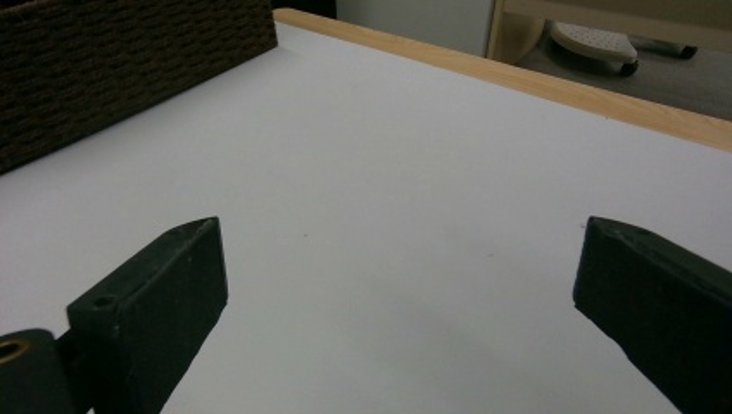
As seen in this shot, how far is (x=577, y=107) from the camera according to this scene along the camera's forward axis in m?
0.39

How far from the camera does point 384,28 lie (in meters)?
1.64

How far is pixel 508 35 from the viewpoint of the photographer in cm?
143.8

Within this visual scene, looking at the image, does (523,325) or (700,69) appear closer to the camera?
(523,325)

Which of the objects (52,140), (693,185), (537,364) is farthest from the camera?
(52,140)

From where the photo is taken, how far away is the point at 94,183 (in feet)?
1.11

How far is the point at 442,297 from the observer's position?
9.31 inches

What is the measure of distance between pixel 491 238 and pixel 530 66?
1612 millimetres

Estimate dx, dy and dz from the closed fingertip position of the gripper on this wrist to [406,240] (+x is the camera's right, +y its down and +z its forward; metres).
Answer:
(0.021, 0.018, 0.159)

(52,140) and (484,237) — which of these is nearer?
(484,237)

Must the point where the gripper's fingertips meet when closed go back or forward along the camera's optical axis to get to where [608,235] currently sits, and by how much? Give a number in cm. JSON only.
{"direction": "back", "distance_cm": 3.0}

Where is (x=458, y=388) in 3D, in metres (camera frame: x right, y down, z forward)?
(0.049, 0.097, 0.198)

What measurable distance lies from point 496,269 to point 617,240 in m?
0.17

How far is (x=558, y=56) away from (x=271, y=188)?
176.6 centimetres

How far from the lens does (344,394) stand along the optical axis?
20.0cm

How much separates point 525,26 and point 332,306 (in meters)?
1.68

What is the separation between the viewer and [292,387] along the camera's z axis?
0.20 metres

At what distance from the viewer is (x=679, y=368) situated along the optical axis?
0.07 meters

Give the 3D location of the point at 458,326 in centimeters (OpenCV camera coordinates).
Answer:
(5.5, 7.2, 22.2)

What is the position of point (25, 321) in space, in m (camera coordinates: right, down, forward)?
(-0.221, 0.075, 0.242)

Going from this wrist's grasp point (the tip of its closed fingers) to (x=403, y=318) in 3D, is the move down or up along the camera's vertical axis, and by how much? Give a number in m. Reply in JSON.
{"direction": "down", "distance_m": 0.061}

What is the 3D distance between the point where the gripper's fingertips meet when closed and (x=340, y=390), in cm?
13.0

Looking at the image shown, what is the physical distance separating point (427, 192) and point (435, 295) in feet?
0.31

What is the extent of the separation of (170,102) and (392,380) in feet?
1.30

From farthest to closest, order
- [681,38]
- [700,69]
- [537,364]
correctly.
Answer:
[700,69] > [681,38] > [537,364]

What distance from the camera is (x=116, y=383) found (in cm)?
6.1

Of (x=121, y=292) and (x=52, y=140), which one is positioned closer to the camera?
(x=121, y=292)
